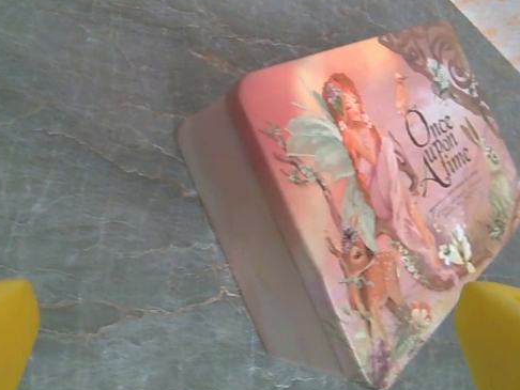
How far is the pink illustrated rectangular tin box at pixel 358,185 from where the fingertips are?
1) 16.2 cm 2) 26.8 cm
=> 1
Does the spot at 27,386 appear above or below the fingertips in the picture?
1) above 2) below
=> 2
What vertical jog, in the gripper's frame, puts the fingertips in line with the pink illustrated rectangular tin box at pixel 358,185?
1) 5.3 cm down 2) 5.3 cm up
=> 1
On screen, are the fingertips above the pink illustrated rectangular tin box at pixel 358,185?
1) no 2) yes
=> 1
